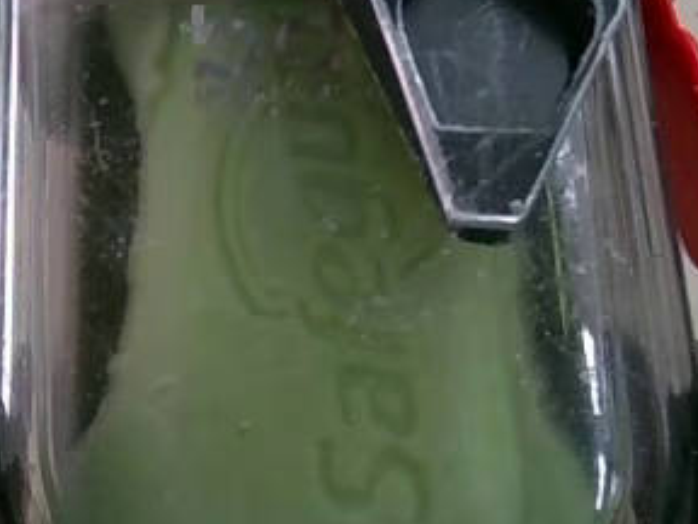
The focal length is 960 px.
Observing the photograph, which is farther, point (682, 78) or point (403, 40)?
point (682, 78)

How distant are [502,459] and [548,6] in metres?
0.035

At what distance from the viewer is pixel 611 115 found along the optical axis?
8.6 cm

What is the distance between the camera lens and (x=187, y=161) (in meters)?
0.084

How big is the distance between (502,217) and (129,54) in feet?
0.123

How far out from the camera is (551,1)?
0.236ft

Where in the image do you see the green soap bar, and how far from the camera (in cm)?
[333,396], 8.0 cm

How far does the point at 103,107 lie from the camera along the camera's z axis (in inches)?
3.39

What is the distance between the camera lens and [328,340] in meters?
0.081

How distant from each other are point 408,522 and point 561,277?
24 mm

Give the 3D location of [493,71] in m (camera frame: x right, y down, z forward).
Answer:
(0.010, -0.014, 0.072)

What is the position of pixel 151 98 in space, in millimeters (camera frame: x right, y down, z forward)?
(-18, -15, 86)

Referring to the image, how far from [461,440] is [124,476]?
28 mm

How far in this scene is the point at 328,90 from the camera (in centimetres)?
8.4

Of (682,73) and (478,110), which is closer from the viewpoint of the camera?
(478,110)

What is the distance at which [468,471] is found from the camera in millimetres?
79

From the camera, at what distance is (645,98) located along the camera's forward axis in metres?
0.088
